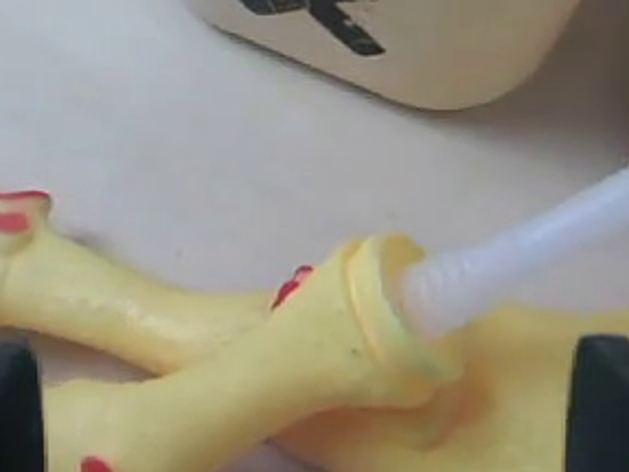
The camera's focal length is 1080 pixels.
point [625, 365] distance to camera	11.0 cm.
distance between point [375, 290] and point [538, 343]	5.5 cm.
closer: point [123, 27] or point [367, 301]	Point [367, 301].
